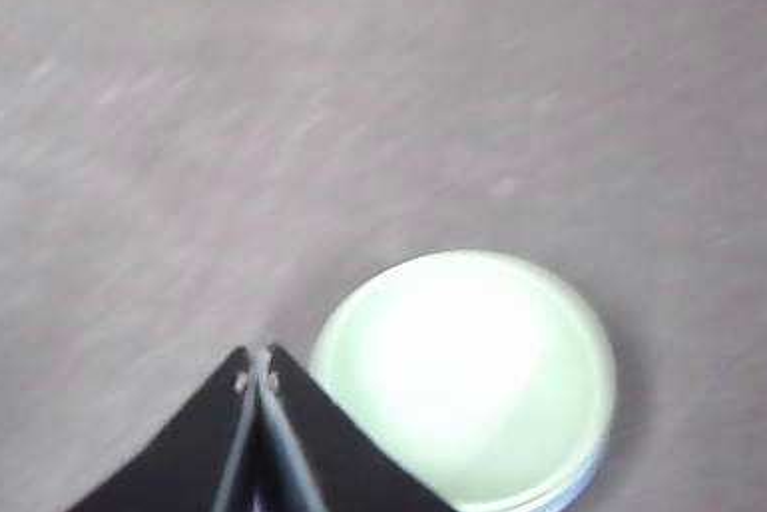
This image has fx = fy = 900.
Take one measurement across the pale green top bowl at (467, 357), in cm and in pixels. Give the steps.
True span ≈ 13.6 cm
Edges: (369, 281), (595, 464)
Span in the image = √((595 - 369)² + (464 - 281)²) = 291 px
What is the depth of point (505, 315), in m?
0.47
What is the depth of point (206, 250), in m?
0.61
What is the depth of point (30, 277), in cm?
62.4
